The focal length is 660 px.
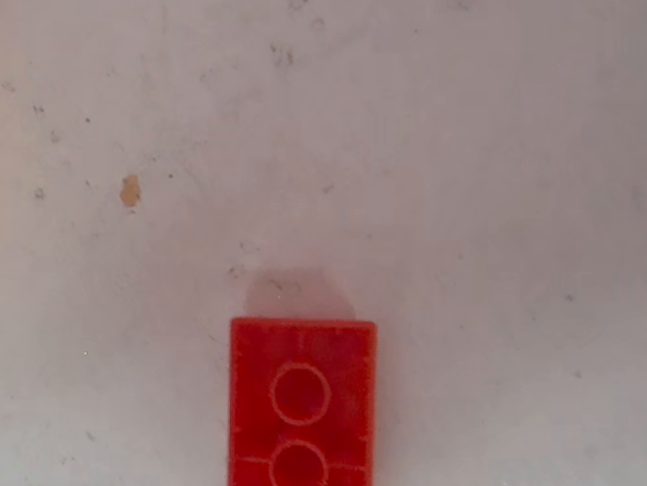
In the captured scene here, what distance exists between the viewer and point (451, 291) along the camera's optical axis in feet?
0.573

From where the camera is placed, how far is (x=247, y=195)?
174mm

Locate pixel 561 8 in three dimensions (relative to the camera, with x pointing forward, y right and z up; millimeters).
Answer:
(181, 52, 51)

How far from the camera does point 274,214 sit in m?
0.174

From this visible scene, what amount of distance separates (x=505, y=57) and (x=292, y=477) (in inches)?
4.21

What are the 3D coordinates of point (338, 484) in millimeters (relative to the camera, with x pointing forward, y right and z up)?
(148, 2, -50)

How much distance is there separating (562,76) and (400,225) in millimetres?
48

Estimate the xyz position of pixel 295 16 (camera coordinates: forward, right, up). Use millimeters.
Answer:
(178, -9, 54)

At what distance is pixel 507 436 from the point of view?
173 millimetres

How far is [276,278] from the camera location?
173 millimetres

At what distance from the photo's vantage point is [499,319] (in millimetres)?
175

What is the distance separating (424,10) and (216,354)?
0.315 feet

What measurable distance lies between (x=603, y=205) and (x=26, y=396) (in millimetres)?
152

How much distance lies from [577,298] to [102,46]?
0.133 metres

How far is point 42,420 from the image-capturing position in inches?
6.59

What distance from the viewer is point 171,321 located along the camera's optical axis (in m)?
0.171

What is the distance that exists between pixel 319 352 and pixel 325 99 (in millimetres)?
63

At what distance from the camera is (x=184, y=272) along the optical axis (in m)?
0.172
